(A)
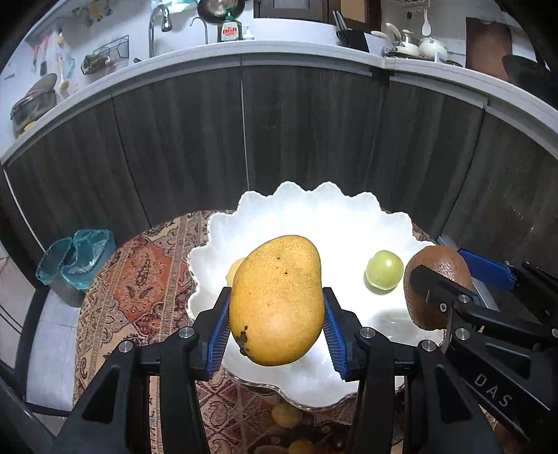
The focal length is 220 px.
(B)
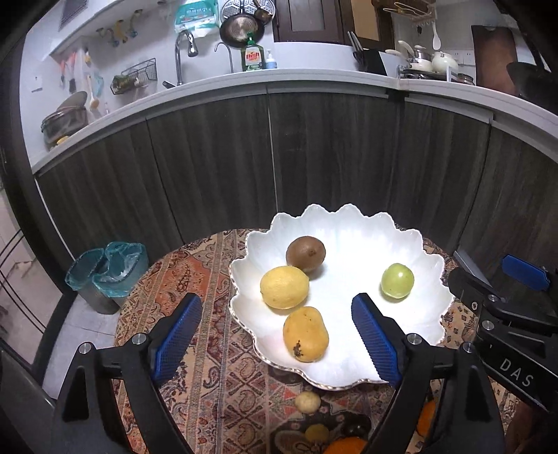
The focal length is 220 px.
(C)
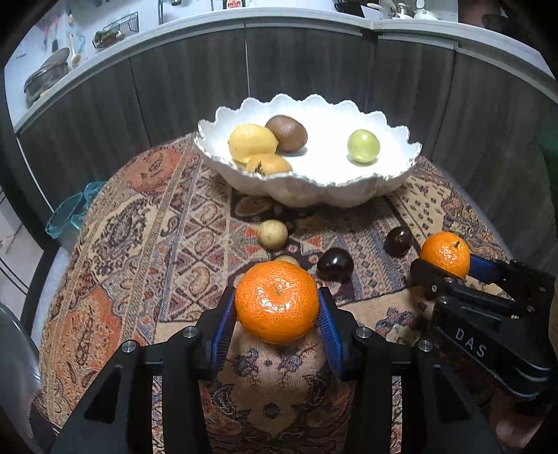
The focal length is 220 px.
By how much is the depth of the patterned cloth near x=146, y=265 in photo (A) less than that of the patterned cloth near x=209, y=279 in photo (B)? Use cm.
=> 5.4 cm
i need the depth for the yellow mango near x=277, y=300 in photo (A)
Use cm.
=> roughly 8.8 cm
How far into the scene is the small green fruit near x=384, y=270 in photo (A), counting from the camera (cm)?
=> roughly 22.0 cm
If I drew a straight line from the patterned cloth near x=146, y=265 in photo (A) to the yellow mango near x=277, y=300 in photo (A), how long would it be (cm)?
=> roughly 27.4 cm
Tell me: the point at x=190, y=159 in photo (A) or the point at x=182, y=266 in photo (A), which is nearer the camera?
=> the point at x=182, y=266 in photo (A)
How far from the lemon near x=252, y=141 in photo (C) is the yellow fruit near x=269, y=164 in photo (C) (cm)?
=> roughly 6.6 cm
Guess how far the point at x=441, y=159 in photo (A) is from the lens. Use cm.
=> roughly 37.5 cm
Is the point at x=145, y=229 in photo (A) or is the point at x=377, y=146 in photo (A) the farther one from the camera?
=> the point at x=145, y=229 in photo (A)
